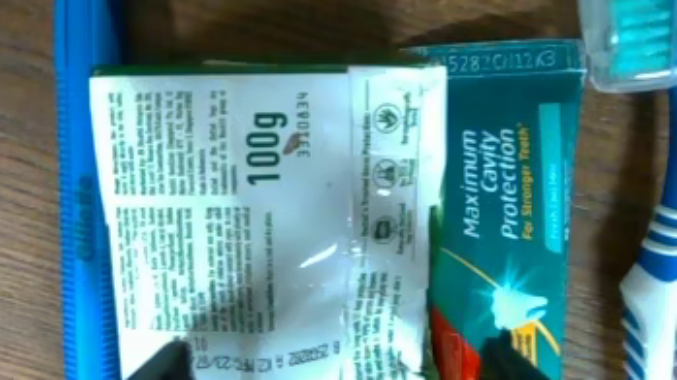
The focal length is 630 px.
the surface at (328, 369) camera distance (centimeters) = 10
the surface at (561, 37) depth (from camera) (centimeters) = 12
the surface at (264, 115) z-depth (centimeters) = 9
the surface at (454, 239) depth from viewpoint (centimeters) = 12
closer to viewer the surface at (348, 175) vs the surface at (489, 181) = surface at (348, 175)
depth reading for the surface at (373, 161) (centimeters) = 10
